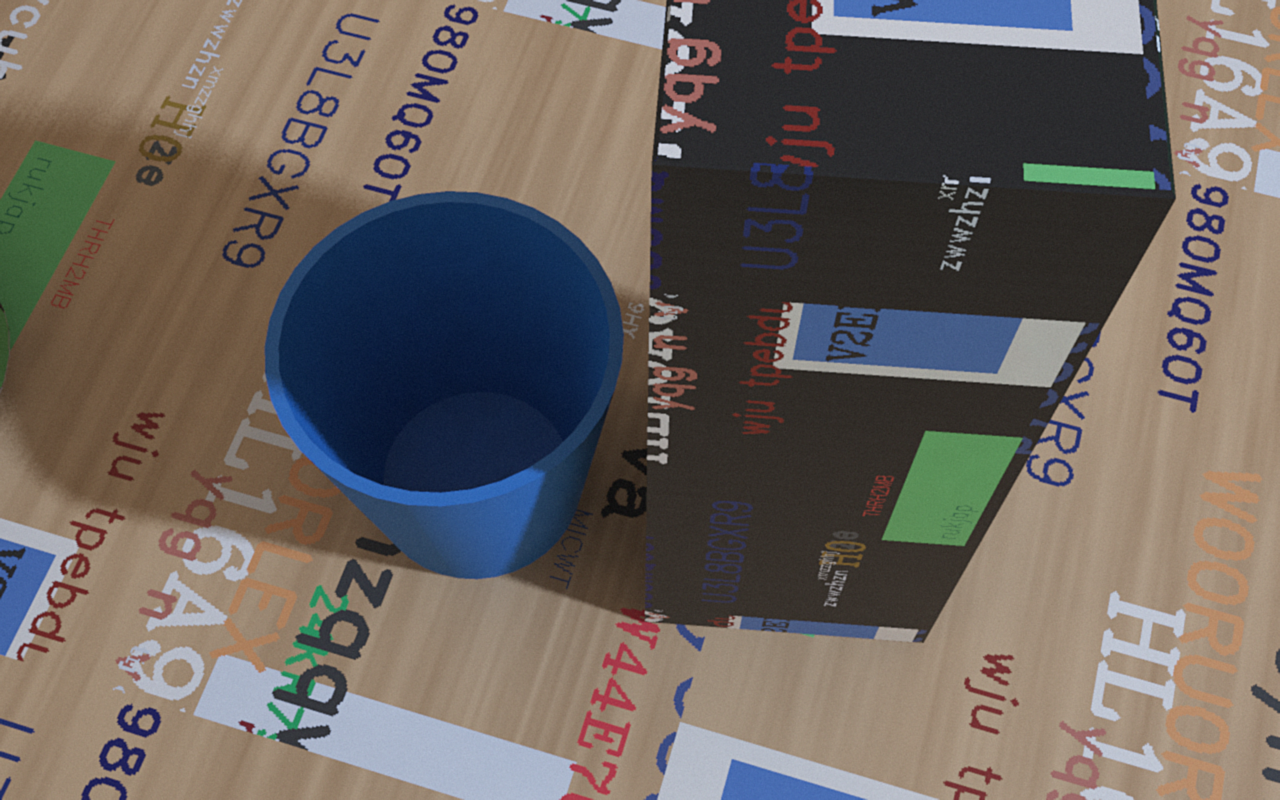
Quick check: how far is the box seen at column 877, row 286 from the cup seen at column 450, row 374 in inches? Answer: 7.4 inches.
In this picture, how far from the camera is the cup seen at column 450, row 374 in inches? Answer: 15.4 inches.
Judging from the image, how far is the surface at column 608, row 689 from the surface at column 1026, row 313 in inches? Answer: 7.0 inches.
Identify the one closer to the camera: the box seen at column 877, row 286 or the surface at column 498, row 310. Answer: The box seen at column 877, row 286.
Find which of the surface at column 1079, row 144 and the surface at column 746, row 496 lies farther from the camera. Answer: The surface at column 746, row 496.
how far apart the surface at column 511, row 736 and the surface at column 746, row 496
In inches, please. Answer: 4.1 inches.
